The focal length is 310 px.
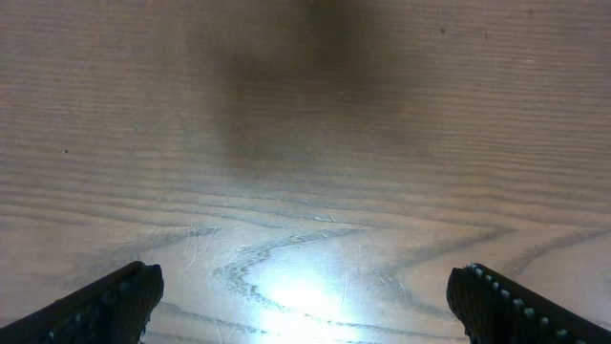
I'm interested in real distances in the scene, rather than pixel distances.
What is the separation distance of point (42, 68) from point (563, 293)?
42.7 cm

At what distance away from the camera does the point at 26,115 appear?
21.4cm

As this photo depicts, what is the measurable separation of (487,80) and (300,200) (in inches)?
6.59

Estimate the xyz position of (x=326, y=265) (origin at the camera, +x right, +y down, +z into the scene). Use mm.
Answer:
(14, 70, 234)

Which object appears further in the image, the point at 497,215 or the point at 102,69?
the point at 497,215

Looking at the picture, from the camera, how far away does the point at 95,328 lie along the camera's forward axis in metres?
0.070

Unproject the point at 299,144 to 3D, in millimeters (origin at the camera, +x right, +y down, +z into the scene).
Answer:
(-6, -20, 227)

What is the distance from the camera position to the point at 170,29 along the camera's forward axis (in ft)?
0.710

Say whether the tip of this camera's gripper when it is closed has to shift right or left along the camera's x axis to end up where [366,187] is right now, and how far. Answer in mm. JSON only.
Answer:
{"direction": "right", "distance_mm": 44}

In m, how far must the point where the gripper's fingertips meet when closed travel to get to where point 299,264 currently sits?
0.142

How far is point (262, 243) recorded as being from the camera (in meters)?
0.230

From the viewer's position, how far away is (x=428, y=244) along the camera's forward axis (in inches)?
9.36

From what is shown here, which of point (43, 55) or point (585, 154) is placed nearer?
point (43, 55)

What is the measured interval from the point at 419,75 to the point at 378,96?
0.035 m

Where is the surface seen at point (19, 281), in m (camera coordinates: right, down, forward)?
(-0.207, 0.079, 0.221)

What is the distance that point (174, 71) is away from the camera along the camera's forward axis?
218 mm

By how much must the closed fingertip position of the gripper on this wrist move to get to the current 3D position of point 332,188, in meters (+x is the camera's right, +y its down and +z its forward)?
(0.019, -0.021, 0.135)

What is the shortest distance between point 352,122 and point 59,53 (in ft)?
0.693

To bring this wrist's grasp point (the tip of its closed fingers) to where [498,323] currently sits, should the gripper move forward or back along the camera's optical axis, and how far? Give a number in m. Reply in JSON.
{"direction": "back", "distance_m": 0.021}

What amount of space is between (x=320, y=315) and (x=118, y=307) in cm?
18.5

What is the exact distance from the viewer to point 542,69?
23.5 cm

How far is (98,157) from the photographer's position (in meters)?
0.219

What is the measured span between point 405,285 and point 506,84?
17.2cm

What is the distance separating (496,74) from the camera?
9.16 inches
